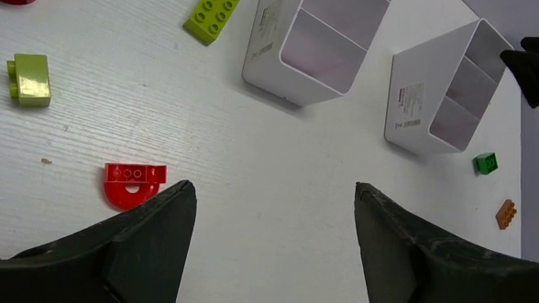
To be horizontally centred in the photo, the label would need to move left.
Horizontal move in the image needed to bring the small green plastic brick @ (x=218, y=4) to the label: right.
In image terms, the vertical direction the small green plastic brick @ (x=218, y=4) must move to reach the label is down.
